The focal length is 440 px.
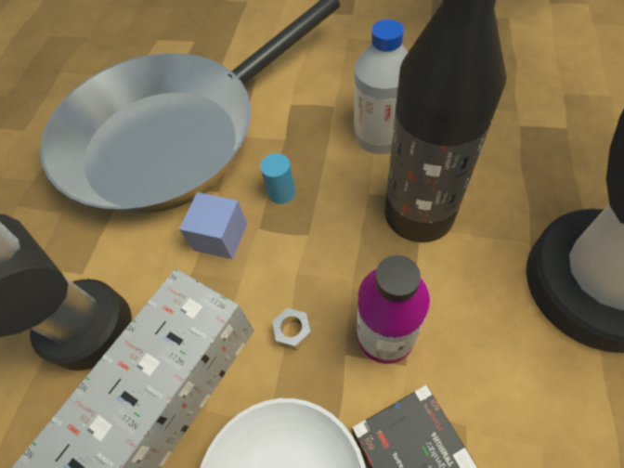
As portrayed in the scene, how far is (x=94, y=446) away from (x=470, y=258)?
14.27 inches

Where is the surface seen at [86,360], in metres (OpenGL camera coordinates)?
(-0.199, -0.112, -0.401)

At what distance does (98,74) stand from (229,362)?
40.4 cm

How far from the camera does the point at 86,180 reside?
0.532 m

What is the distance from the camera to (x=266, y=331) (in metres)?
0.425

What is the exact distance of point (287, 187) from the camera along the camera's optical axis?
477 mm

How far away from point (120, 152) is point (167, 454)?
0.354 metres

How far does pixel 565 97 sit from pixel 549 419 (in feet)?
1.283

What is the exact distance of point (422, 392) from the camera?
1.178 ft

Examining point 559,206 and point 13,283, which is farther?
point 559,206

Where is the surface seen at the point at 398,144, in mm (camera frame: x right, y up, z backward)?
(72, 74, -362)

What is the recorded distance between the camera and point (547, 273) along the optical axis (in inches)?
15.46

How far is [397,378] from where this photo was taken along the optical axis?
0.392 meters

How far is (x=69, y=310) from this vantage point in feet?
1.220

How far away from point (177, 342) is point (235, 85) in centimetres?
32.8

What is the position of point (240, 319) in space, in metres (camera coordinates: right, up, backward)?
(-0.061, -0.074, -0.385)

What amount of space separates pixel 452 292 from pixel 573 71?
14.43 inches

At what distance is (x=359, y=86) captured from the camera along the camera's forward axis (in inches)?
17.88

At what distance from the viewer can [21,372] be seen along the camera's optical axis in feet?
1.397
